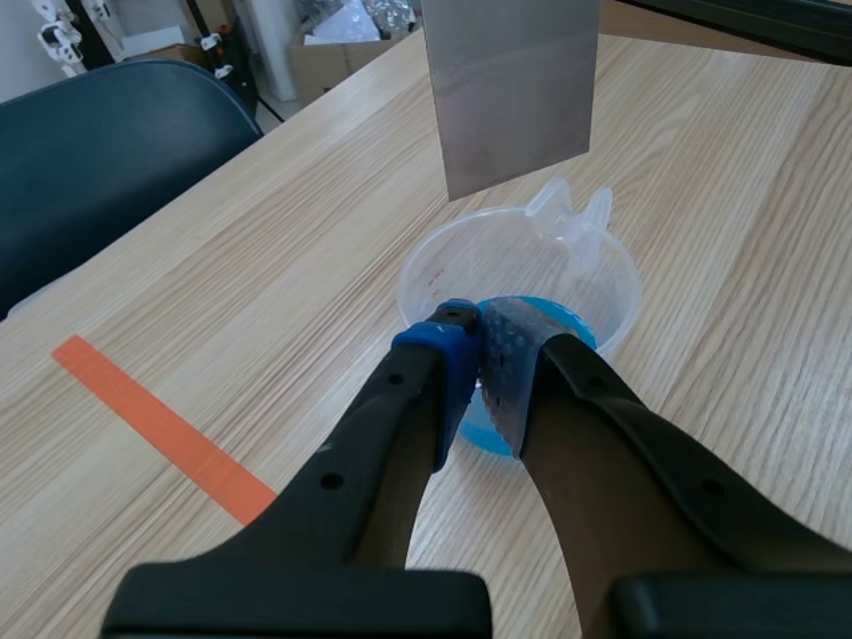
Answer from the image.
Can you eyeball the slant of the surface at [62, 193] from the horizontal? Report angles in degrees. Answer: Approximately 65 degrees.
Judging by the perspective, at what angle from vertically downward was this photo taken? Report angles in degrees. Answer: Approximately 41 degrees.
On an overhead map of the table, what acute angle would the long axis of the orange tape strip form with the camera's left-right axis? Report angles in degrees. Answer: Approximately 36 degrees.
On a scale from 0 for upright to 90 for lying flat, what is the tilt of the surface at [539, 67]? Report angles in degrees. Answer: Approximately 0 degrees.
